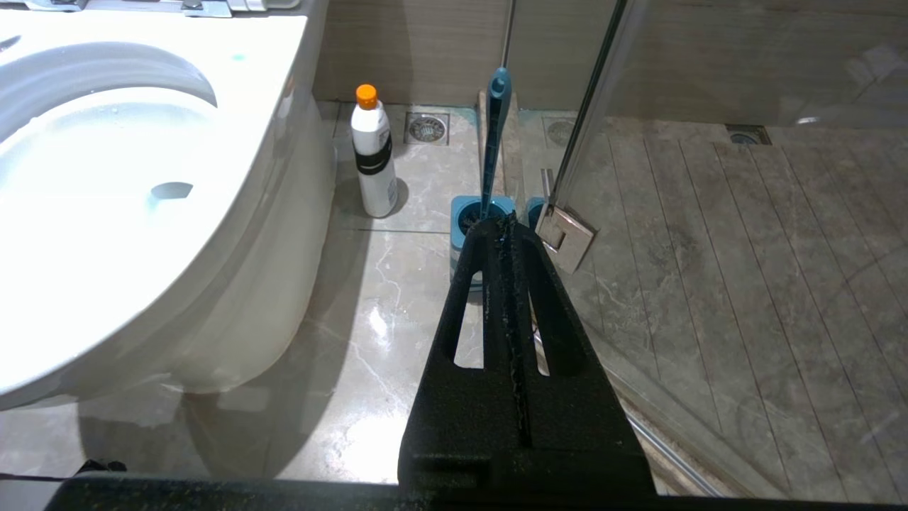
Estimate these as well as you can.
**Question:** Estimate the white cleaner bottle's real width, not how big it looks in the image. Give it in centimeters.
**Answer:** 5.8 centimeters

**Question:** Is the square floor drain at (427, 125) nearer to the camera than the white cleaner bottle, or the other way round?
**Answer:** The white cleaner bottle

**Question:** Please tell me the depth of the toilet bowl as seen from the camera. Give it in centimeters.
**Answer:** 61.6 centimeters

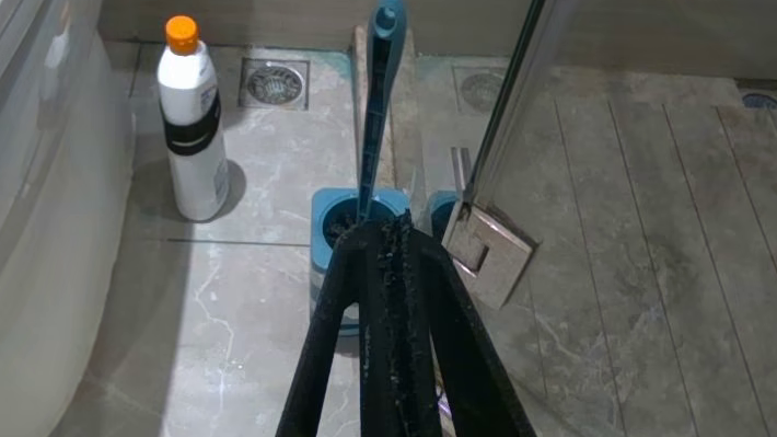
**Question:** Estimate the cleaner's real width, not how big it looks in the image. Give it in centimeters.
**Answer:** 5.7 centimeters

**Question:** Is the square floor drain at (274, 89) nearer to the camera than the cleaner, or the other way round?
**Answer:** The cleaner

